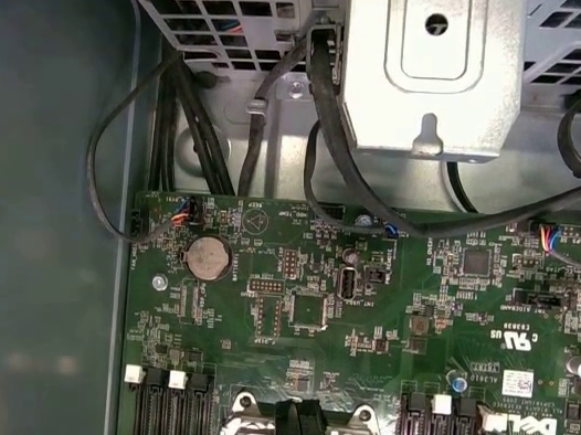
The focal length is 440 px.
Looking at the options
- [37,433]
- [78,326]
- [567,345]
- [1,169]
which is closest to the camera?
[1,169]

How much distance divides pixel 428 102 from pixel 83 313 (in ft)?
0.496

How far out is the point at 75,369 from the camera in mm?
171

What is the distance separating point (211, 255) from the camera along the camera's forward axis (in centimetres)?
20.2

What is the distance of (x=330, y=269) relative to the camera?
8.05 inches

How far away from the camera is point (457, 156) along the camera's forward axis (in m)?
0.127

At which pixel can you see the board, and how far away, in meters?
(361,299), 0.203 meters

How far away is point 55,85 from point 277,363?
0.484 feet

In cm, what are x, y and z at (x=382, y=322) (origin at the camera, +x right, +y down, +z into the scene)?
(4.2, 4.9, 20.2)

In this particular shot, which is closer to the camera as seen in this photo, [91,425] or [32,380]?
[32,380]

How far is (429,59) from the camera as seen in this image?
0.410 feet

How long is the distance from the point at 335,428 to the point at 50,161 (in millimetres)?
160

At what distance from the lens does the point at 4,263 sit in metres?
0.128

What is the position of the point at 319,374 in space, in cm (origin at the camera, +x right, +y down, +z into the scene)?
(1.4, 7.3, 20.2)

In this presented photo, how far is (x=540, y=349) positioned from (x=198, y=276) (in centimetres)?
15.8

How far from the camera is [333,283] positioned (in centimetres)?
20.4

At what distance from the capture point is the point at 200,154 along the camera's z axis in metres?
0.219

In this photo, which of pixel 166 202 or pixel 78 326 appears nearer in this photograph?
pixel 78 326
